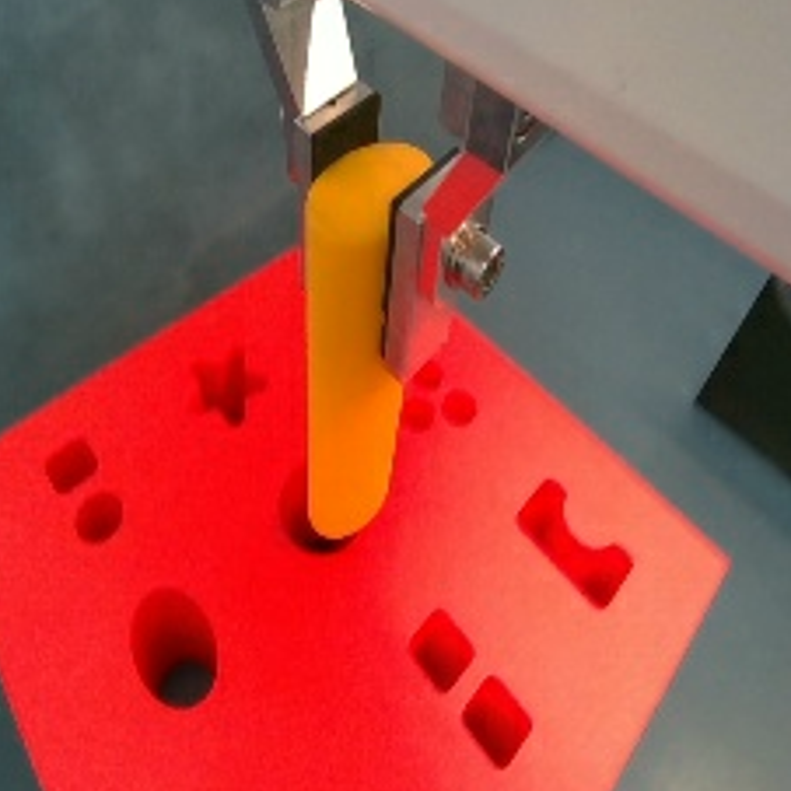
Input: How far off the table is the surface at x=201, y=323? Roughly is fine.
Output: It's 5 cm up.
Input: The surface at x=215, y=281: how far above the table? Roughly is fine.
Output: Its height is 2 cm.
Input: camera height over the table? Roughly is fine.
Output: It's 24 cm up.
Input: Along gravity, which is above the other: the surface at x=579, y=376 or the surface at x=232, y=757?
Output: The surface at x=232, y=757 is higher.
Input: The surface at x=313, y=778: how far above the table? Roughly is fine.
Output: It's 5 cm up.
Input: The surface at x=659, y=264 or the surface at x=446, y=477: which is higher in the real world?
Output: It's the surface at x=446, y=477.
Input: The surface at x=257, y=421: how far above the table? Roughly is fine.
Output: It's 5 cm up.
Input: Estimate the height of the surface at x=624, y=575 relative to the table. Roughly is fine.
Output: Its height is 4 cm.
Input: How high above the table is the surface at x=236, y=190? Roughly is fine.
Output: Its height is 5 cm.
